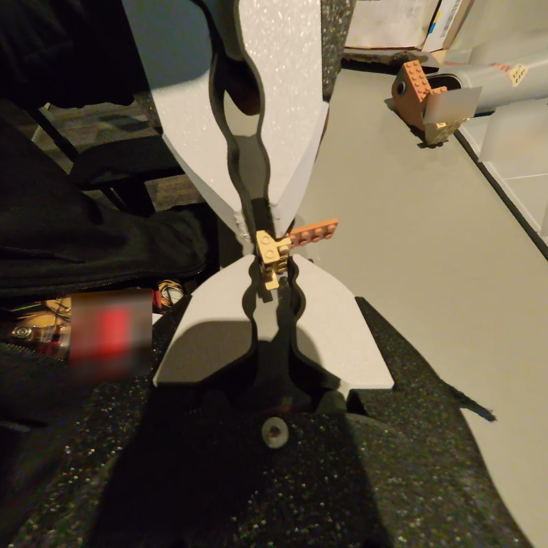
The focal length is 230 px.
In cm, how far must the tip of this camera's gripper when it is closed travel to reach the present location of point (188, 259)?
22.6

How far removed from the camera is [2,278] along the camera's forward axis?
0.159m

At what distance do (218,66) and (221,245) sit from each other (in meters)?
0.131

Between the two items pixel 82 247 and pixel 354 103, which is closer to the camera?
pixel 82 247

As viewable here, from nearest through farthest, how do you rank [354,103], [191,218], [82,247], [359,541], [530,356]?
[359,541], [530,356], [82,247], [354,103], [191,218]

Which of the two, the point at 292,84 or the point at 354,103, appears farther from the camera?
the point at 354,103

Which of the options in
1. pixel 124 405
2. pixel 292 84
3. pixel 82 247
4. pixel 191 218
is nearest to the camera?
pixel 124 405

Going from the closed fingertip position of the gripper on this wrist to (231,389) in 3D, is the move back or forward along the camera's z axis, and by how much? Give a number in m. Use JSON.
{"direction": "back", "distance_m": 0.073}

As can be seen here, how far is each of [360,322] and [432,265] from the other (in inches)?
5.26

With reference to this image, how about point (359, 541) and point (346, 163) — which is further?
point (346, 163)

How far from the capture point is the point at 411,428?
5.4 cm

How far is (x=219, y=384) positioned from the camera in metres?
0.066

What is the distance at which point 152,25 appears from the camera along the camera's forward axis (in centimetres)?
7.8

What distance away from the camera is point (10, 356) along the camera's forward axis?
0.471 ft

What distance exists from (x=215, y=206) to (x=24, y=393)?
17.9cm

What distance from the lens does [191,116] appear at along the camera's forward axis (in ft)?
0.284

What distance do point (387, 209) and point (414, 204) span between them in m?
0.025

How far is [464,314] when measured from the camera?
0.523ft

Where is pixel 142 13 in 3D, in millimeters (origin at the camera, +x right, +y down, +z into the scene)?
(-44, -87, 77)

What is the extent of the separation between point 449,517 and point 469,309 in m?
0.162

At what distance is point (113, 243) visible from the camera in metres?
0.256

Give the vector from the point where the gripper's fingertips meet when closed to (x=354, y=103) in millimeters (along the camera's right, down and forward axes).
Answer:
(98, -198, 137)

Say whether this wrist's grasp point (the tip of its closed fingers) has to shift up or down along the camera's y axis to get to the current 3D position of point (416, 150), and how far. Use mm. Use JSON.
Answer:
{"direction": "up", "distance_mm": 117}

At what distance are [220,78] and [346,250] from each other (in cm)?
14.1

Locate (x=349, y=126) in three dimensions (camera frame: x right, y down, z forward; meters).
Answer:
(0.086, -0.168, 0.262)

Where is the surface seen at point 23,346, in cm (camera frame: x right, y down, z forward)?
(-18.4, 5.3, 16.9)

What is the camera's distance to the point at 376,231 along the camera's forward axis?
0.196 m
